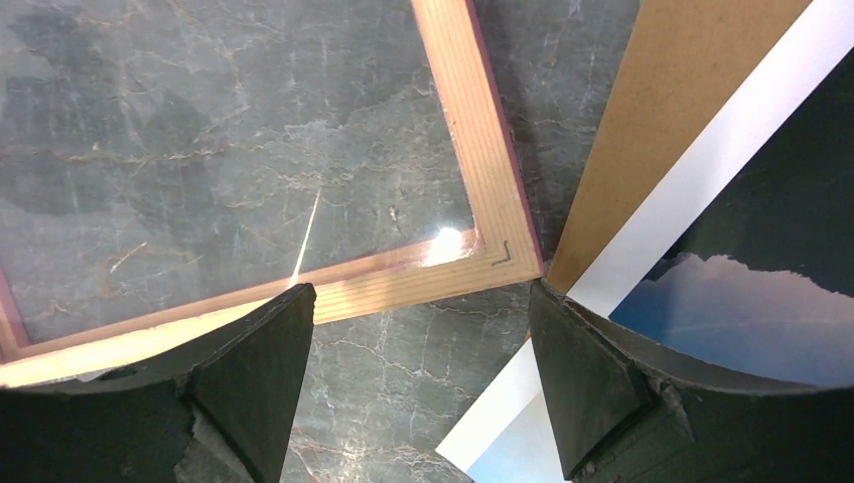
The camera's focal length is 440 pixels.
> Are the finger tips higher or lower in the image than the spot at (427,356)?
The finger tips are higher in the image.
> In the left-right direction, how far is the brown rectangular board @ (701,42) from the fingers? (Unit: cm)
Roughly 8cm right for the brown rectangular board @ (701,42).
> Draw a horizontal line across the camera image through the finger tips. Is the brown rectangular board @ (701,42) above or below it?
The brown rectangular board @ (701,42) appears above the finger tips in the camera image.
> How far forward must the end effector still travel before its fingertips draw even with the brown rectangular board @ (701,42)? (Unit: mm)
47mm from the fingertips.
